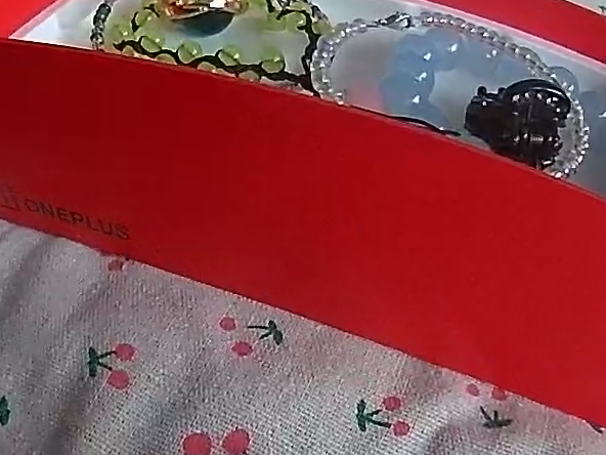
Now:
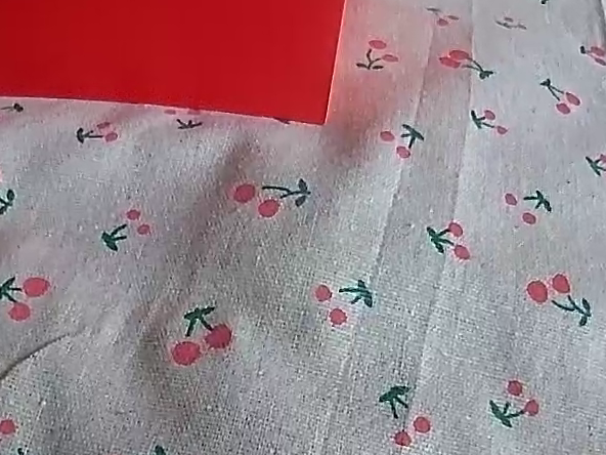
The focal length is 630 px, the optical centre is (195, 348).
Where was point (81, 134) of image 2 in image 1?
[363, 414]
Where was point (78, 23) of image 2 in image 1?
[406, 258]
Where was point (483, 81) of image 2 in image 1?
out of view
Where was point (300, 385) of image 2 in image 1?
out of view
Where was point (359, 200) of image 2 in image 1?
out of view
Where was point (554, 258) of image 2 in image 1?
out of view
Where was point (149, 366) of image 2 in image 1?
out of view
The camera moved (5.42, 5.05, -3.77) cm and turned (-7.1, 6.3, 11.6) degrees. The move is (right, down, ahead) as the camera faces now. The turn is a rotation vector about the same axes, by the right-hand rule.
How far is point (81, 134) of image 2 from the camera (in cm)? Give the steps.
In image 1: (363, 414)
Lens distortion: too large to triangulate
Depth by eye ≈ 17.1 cm
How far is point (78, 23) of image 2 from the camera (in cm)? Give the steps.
In image 1: (406, 258)
Lens distortion: too large to triangulate
Depth by eye ≈ 15.3 cm
